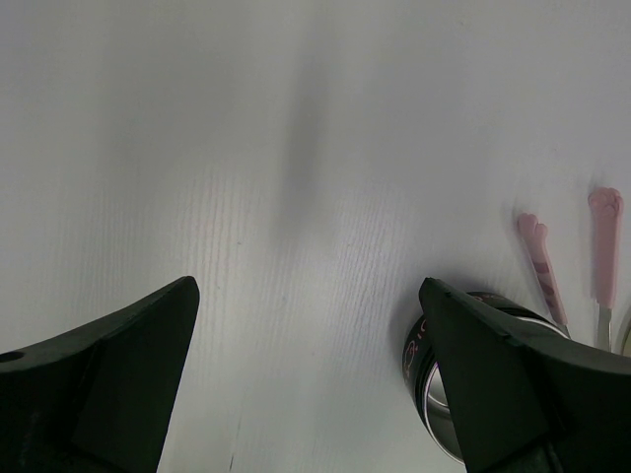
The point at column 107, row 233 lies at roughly 29cm from the camera.
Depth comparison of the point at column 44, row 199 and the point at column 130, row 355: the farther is the point at column 44, row 199.
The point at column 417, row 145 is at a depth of 29cm.
